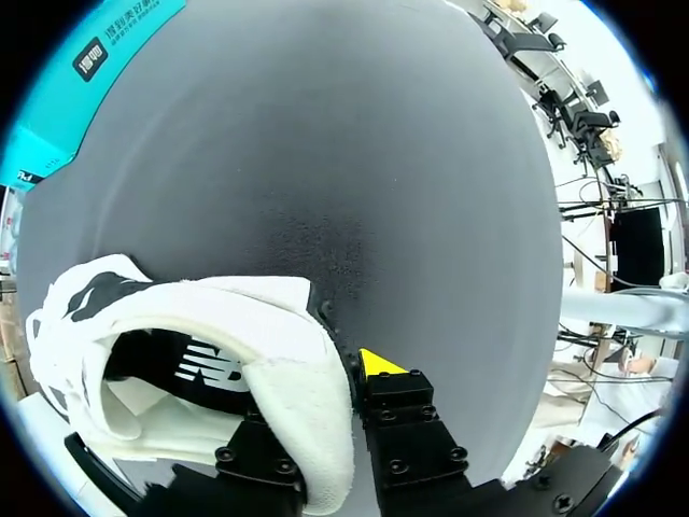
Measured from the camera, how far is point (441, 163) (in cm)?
17.7

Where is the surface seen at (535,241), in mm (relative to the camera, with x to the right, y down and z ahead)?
(238, -27, 204)

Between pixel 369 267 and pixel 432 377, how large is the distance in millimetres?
114

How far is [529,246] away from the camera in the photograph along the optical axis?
201 millimetres

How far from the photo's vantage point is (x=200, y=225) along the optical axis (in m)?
0.138

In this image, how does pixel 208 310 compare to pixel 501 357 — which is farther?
pixel 501 357

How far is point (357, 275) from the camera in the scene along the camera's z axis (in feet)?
0.523

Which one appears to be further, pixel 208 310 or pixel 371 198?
pixel 371 198

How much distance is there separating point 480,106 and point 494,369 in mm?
318

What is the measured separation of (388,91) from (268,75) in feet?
0.378

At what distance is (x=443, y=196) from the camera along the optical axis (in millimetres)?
176

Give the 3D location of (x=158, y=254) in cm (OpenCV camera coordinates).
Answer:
(-13.9, -0.7, 13.0)

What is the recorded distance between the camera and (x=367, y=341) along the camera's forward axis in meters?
0.160

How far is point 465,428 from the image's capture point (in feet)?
0.593

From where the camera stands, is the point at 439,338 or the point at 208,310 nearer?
the point at 208,310

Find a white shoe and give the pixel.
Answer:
[248,312]

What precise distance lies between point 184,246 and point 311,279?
3.84 inches

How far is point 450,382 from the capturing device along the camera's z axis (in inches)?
6.88
